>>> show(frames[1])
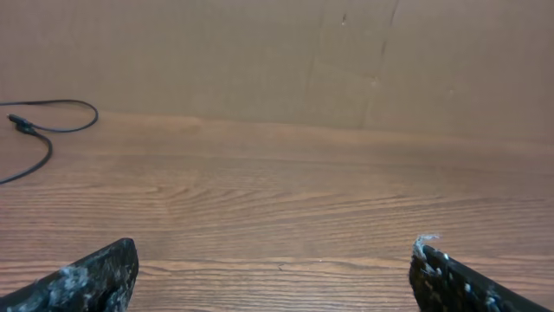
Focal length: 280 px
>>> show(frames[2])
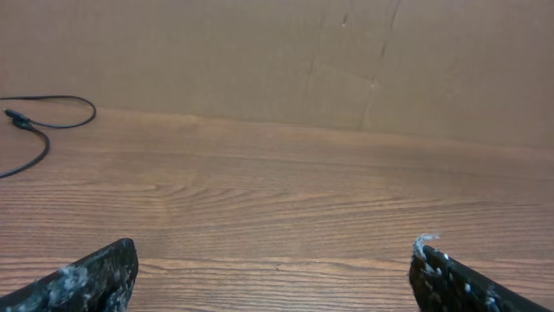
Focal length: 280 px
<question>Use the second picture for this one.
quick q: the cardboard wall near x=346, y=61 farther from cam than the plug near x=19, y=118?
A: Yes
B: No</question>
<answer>A</answer>
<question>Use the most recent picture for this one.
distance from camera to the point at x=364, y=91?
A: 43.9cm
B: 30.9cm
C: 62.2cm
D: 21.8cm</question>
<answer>C</answer>
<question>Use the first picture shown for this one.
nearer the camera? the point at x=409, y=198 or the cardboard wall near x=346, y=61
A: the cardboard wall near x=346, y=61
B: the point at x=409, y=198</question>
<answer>B</answer>
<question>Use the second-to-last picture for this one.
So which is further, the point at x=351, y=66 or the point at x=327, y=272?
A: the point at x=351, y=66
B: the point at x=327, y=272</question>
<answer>A</answer>
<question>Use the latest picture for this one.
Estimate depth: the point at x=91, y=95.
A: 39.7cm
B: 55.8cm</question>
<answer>B</answer>
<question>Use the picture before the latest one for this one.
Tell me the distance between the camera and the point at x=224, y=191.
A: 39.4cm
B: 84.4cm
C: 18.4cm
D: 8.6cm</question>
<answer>A</answer>
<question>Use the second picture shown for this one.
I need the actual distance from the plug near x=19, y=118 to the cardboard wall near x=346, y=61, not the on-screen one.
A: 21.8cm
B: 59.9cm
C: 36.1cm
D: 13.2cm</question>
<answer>B</answer>
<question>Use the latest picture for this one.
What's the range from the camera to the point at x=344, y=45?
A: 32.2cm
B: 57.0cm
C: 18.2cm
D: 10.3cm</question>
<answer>B</answer>
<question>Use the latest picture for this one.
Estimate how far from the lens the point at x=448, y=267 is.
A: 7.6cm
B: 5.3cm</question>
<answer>A</answer>
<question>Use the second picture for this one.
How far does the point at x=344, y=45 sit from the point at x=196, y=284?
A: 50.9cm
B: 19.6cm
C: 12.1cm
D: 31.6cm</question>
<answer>A</answer>
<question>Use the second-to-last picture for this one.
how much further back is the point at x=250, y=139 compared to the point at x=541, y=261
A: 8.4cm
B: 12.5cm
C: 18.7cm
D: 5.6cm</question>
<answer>C</answer>
